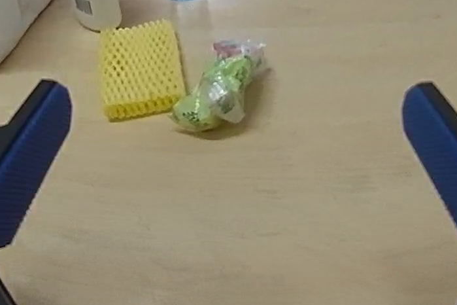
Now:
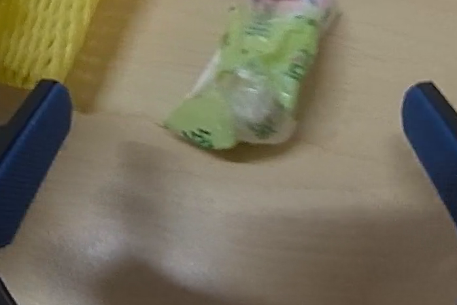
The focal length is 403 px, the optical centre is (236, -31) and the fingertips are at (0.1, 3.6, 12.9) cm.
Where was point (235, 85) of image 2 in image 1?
[208, 84]
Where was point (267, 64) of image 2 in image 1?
[224, 74]
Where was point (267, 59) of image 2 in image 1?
[224, 72]
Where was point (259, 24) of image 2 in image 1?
[220, 62]
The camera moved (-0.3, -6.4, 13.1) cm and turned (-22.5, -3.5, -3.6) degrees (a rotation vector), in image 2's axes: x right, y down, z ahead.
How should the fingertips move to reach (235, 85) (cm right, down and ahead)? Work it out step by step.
Same point in image 1: (208, 84)
Lens distortion: small
With the camera's turn undone = (208, 84) rotated by (22.5, 3.5, 3.6) degrees = (231, -79)
Parallax in y = -79 − 85 = -164 px
Pixels from centre = -79 − (-31) = -48 px
Depth = (focal length × move down − pixels from centre × move ahead) ÷ parallax = (403 × (-6.4) − (-48) × 13.1) ÷ (-164) = (-2579.2 − (-628.8)) ÷ (-164) = -1950.4 ÷ (-164) = 11.9 cm
Right of the camera = (x − centre x) × depth ÷ focal length = (235 − 236) × 11.9 ÷ 403 = 0.0 cm
Down from the camera = (y − centre y) × depth ÷ focal length = (85 − (-31)) × 11.9 ÷ 403 = 3.4 cm
From the fingertips = (right, down, depth) − fingertips = (0.0, 3.4, 11.9) − (0.1, 3.6, 12.9) = (-0.1, -0.2, -1.0) cm
If I closed now, would that point be between the fingertips? yes
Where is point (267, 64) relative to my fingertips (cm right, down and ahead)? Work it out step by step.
Same point in image 1: (224, 74)
Lens distortion: small
With the camera's turn undone = (224, 74) rotated by (22.5, 3.5, 3.6) degrees = (247, -87)
Parallax in y = -87 − 64 = -151 px
Pixels from centre = -87 − (-31) = -56 px
Depth = (focal length × move down − pixels from centre × move ahead) ÷ parallax = (403 × (-6.4) − (-56) × 13.1) ÷ (-151) = (-2579.2 − (-733.6)) ÷ (-151) = -1845.6 ÷ (-151) = 12.2 cm
Right of the camera = (x − centre x) × depth ÷ focal length = (267 − 236) × 12.2 ÷ 403 = 0.9 cm
Down from the camera = (y − centre y) × depth ÷ focal length = (64 − (-31)) × 12.2 ÷ 403 = 2.9 cm
From the fingertips = (right, down, depth) − fingertips = (0.9, 2.9, 12.2) − (0.1, 3.6, 12.9) = (0.8, -0.7, -0.7) cm
If I closed now, would that point be between the fingertips? yes
